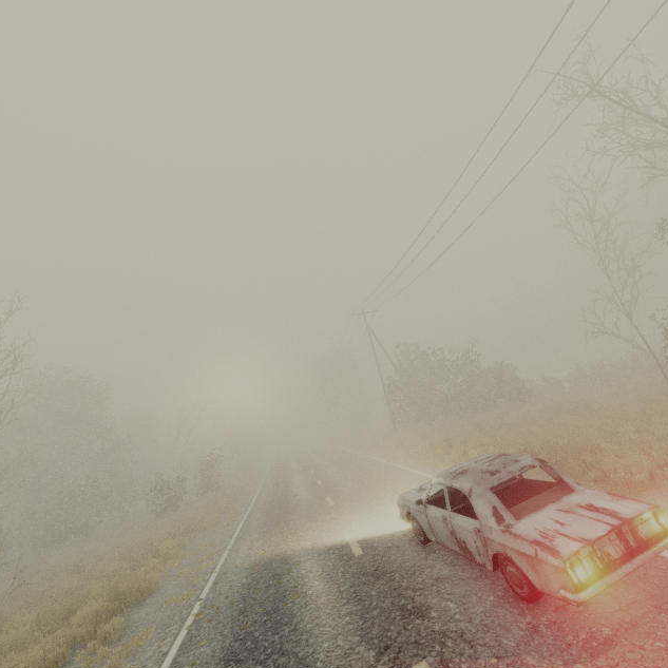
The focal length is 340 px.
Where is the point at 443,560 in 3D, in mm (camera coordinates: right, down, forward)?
(1900, 3946, 5809)

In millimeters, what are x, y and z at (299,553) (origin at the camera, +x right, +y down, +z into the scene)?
(-854, 5430, 8257)

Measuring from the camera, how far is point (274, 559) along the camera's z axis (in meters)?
8.41

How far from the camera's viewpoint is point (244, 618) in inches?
238

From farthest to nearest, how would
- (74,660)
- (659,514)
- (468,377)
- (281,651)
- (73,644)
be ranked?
(468,377), (73,644), (74,660), (281,651), (659,514)

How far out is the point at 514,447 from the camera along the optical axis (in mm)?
11428

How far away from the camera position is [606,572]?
3517 mm

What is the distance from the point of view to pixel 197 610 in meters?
7.13

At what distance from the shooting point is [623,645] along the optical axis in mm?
3259

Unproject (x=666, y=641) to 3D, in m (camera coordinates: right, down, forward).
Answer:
(3.16, 2.93, 3.18)

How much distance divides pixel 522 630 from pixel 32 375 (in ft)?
114

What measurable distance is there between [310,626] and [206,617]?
290 centimetres

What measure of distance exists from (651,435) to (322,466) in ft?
57.6

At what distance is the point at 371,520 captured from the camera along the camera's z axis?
895cm

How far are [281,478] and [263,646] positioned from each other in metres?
19.6

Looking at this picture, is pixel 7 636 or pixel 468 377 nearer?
pixel 7 636

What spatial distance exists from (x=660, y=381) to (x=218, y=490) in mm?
29889

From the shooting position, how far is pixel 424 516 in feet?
20.3

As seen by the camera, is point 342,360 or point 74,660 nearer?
point 74,660

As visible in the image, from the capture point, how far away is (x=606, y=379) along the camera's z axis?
793 inches

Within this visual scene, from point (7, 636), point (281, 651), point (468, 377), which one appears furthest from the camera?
point (468, 377)

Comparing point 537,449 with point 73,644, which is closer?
point 73,644
